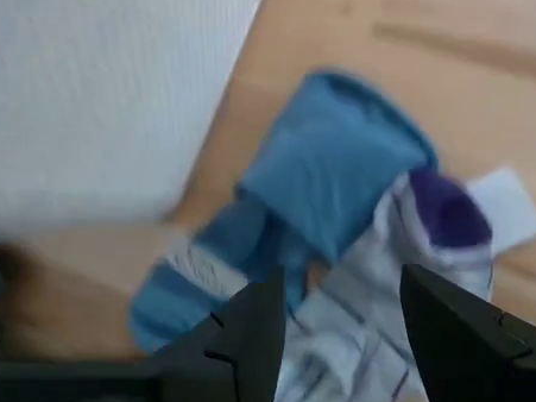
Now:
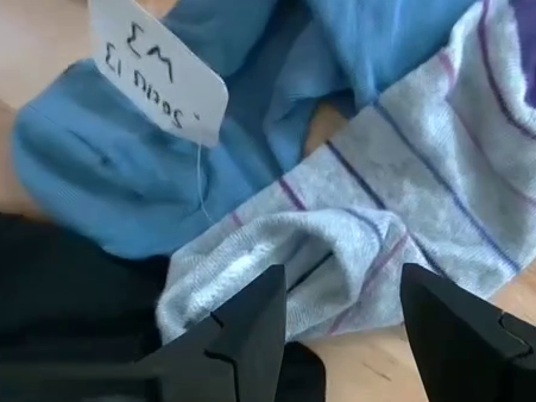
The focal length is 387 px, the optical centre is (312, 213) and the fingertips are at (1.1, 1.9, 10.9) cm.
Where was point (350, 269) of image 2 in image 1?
[340, 375]
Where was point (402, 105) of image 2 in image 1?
[355, 262]
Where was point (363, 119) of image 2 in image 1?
[335, 272]
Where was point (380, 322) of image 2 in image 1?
out of view
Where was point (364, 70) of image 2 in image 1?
[326, 244]
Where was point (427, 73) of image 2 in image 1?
[364, 240]
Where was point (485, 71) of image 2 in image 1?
[403, 231]
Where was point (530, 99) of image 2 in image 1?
[435, 244]
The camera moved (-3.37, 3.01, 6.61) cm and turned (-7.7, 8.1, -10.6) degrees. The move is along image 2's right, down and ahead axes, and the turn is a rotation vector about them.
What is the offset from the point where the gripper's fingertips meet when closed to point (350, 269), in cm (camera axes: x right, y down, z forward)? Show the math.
In image 1: (340, 375)
Lens distortion: small
Corrected for the turn = (340, 375) rotated by (7.7, -8.1, 10.6) degrees = (261, 315)
Parallax in x = 261 − 350 = -89 px
Pixels from centre = 261 − 312 = -51 px
Depth = (focal length × move right − pixels from centre × move ahead) ÷ parallax = (387 × (-3.37) − (-51) × 6.61) ÷ (-89) = (-1304.19 − (-337.11)) ÷ (-89) = -967.08 ÷ (-89) = 10.9 cm
Right of the camera = (x − centre x) × depth ÷ focal length = (350 − 312) × 10.9 ÷ 387 = 1.1 cm
Down from the camera = (y − centre y) × depth ÷ focal length = (269 − 213) × 10.9 ÷ 387 = 1.6 cm
From the fingertips = (right, down, depth) − fingertips = (1.1, 1.6, 10.9) − (1.1, 1.9, 10.9) = (0.0, -0.3, 0.0) cm
Is that point where the fingertips would close? yes
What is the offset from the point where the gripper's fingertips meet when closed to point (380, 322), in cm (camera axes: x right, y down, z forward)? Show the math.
In image 1: out of view, so can't triangulate
Depth ≈ 12.7 cm
Right of the camera = (x − centre x) × depth ÷ focal length = (380 − 312) × 12.7 ÷ 387 = 2.2 cm
Down from the camera = (y − centre y) × depth ÷ focal length = (322 − 213) × 12.7 ÷ 387 = 3.6 cm
From the fingertips = (right, down, depth) − fingertips = (2.2, 3.6, 12.7) − (1.1, 1.9, 10.9) = (1.1, 1.7, 1.8) cm
Is that point where the fingertips would close? no
